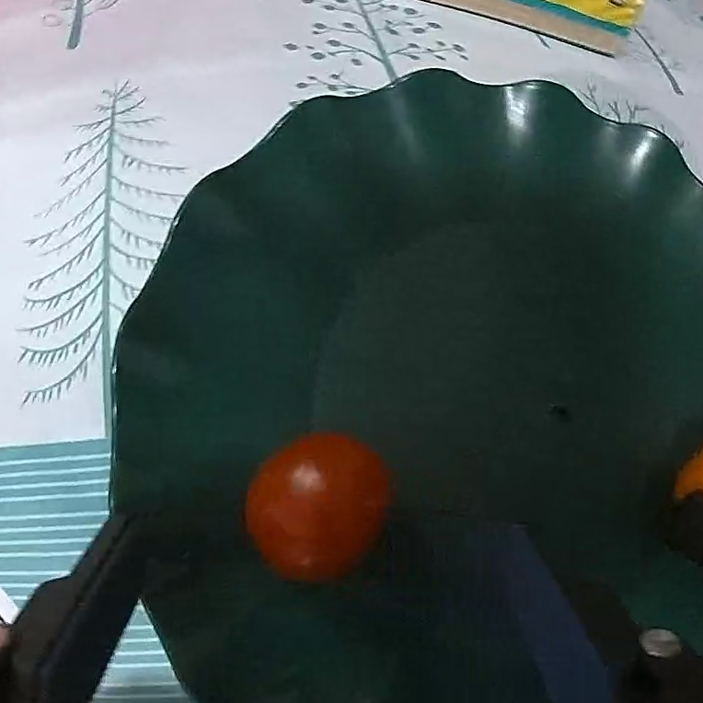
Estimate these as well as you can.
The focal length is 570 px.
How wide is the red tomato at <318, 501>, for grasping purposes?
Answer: 3.5cm.
